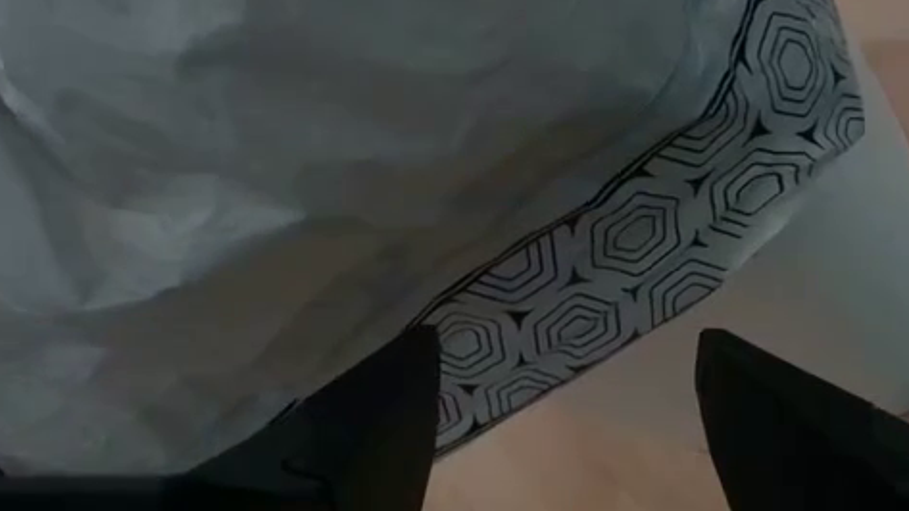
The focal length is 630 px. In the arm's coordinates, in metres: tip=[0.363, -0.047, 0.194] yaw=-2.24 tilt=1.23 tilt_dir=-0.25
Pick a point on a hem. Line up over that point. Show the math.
Hem: at (652, 267)
Going straight down, the gripper lands at: (561, 356)
Error right in the image ≈ 0.019 m
Error up in the image ≈ 0.010 m
Image right, in the arm's axes = (cos(yaw), sin(yaw)) = (cos(-2.24), sin(-2.24)) = (-0.620, -0.784)
Image up, in the arm's axes = (-sin(yaw), cos(yaw)) = (0.784, -0.620)
Move = error right × image right + error up × image up = 0.019 × (-0.620, -0.784) + 0.010 × (0.784, -0.620) = (-0.004, -0.021) m
Target = tip + move = (0.363, -0.047) + (-0.004, -0.021) = (0.359, -0.068) m
Distance to move = √((-0.004)² + (-0.021)²) = 0.021 m
Lined up before moving (within 0.02 m)? 0.021 ≥ 0.02, so no
